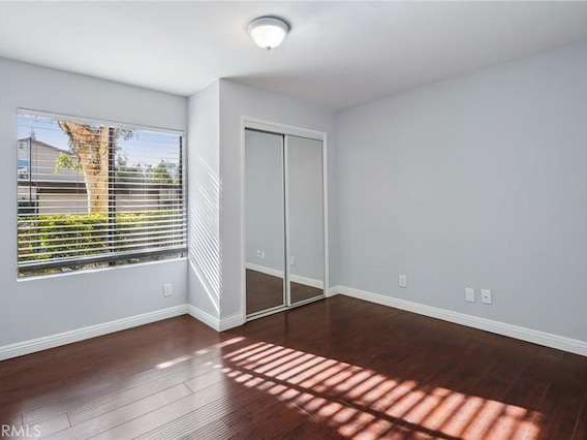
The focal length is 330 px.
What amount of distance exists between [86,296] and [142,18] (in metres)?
2.47

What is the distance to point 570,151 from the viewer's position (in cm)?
274

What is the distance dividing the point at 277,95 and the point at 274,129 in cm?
39

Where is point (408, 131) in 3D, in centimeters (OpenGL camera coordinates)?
(131, 101, -378)

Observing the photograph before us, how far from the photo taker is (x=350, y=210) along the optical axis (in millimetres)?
4398

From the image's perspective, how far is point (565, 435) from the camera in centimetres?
184

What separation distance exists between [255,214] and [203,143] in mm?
964

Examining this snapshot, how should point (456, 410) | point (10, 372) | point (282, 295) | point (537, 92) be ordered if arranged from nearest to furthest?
point (456, 410), point (10, 372), point (537, 92), point (282, 295)

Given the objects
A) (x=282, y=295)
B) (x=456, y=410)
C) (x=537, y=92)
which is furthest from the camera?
(x=282, y=295)

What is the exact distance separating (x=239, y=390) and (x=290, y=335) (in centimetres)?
103

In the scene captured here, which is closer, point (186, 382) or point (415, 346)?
point (186, 382)

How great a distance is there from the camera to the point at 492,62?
9.99 ft

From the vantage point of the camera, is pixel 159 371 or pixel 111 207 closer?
pixel 159 371

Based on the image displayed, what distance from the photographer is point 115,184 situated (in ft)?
10.8

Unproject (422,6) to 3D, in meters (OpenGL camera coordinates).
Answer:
(0.84, 1.39, -2.16)

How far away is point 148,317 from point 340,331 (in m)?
2.04

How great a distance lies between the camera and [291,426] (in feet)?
6.14

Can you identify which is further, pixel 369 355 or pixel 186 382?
pixel 369 355

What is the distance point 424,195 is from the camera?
3666 mm

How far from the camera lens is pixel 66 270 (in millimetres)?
2986

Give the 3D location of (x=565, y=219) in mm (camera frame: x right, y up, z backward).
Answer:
(2236, 3, -2770)

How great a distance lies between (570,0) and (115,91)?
3.74 m

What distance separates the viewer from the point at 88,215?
123 inches
